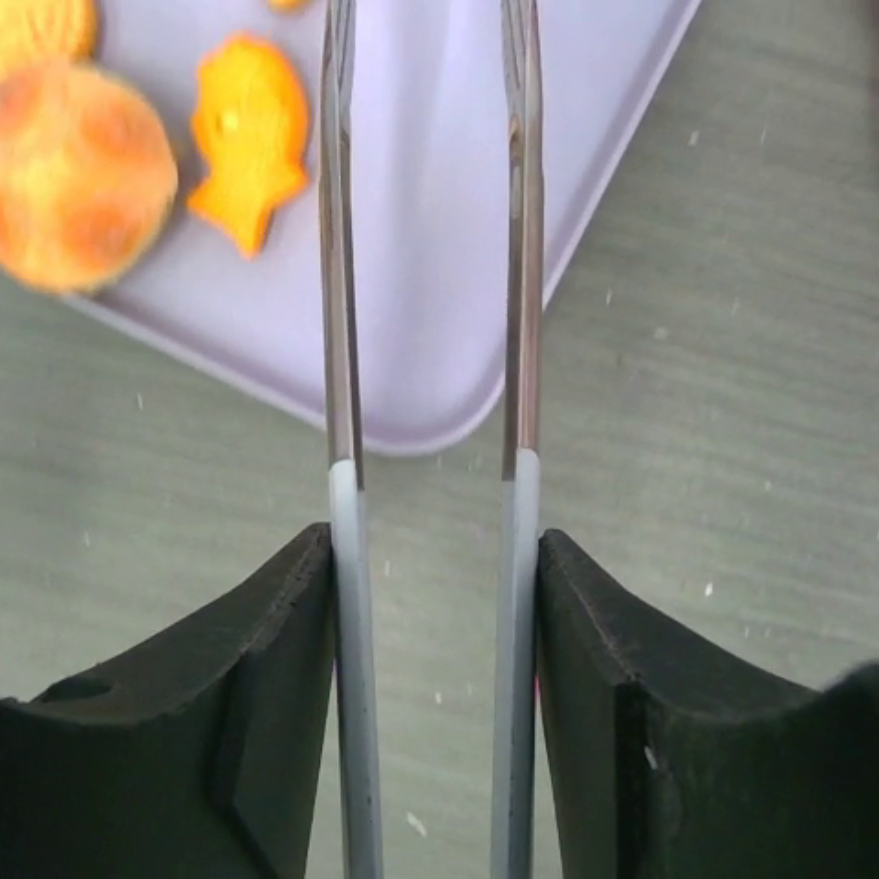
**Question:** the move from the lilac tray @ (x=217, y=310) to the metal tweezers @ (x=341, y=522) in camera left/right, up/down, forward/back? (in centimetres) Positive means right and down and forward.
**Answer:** (5.9, 5.9, -13.0)

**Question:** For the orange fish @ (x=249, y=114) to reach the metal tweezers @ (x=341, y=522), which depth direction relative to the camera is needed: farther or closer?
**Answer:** closer

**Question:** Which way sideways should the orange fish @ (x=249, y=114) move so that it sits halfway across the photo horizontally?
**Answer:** right

